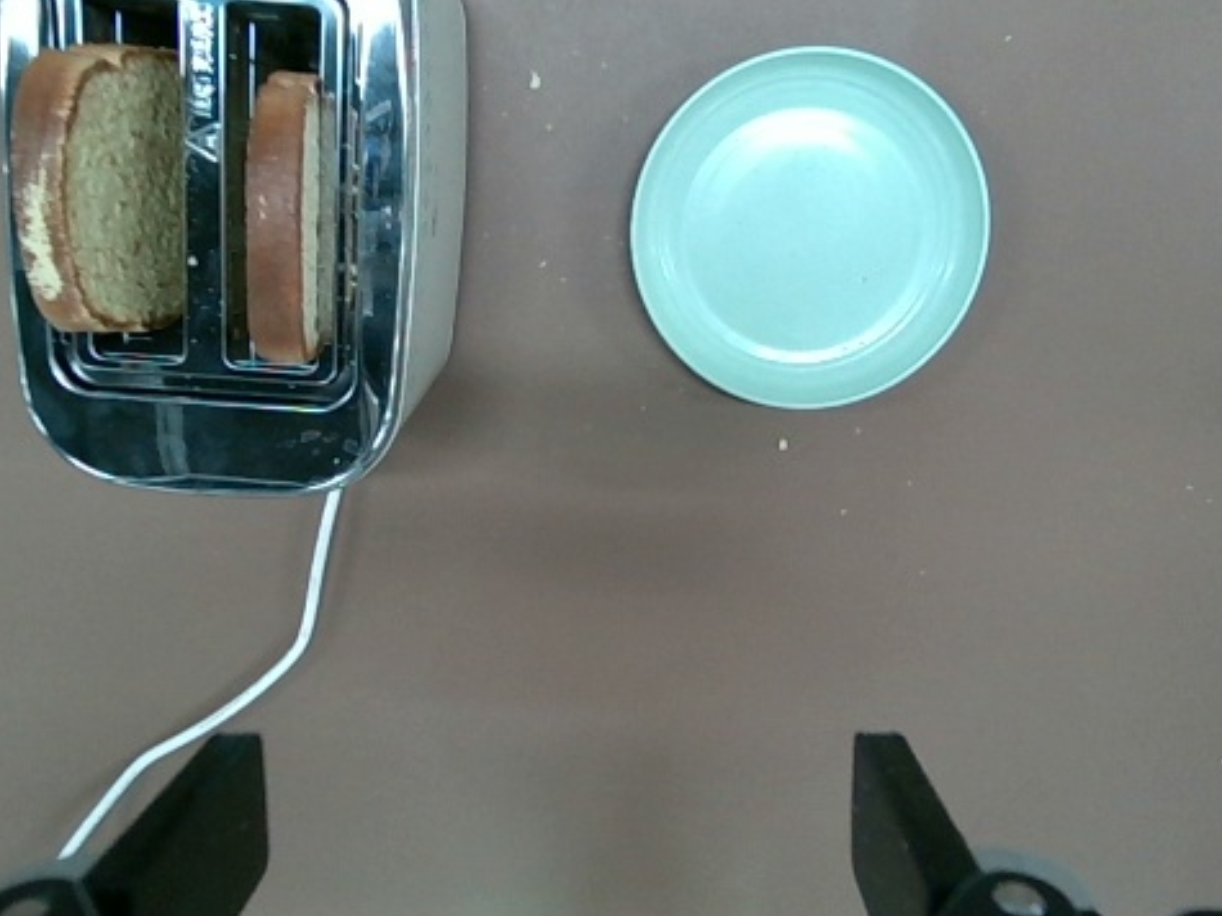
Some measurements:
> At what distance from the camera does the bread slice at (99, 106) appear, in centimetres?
34.3cm
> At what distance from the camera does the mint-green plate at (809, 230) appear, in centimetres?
56.3cm
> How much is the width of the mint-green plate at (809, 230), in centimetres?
19.8cm
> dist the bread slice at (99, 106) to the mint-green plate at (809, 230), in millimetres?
361mm
